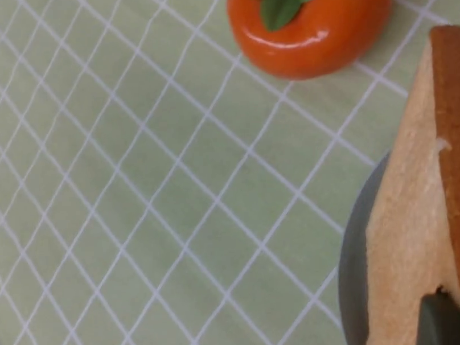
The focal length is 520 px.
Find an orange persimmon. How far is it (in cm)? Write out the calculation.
Position in the image: (333, 29)
Opposite edges: (234, 35), (379, 35)
Span in the image = 379 - 234 = 145 px
Actual span: about 8.1 cm
Depth = focal length * actual span / span in the image = 520 * 8.1 / 145 = 29.0 cm
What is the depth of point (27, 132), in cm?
49.1
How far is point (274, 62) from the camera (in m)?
0.285
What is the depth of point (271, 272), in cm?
31.8
